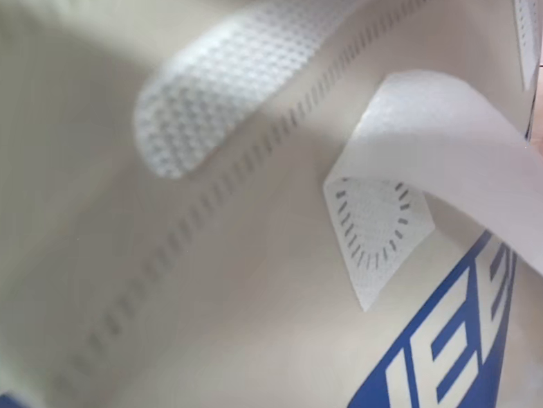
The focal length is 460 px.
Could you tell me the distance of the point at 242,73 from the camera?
0.06 m

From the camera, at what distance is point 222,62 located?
57 millimetres

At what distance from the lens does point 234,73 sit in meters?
0.06

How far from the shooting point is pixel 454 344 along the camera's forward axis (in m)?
0.11

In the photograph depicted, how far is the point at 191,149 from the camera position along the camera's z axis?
0.06 m

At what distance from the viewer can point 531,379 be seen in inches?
10.24

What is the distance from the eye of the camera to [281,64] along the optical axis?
0.06 meters

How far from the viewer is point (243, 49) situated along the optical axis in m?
0.06

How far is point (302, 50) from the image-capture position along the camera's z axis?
0.208ft
